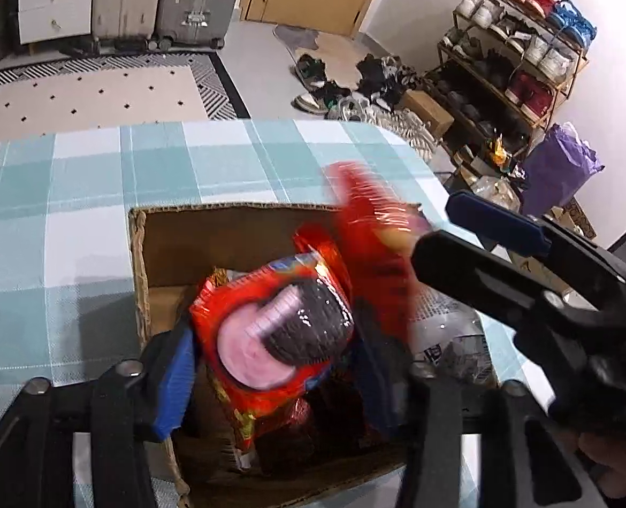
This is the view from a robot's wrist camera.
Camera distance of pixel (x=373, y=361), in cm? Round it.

About 9 cm.

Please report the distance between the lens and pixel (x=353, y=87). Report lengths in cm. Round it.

About 186 cm.

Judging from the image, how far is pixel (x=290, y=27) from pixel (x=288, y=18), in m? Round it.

About 0.10 m.

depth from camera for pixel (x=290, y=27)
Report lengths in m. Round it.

About 2.12 m.

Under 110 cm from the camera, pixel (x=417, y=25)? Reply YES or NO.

NO.

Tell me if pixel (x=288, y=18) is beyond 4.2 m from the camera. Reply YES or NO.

NO.

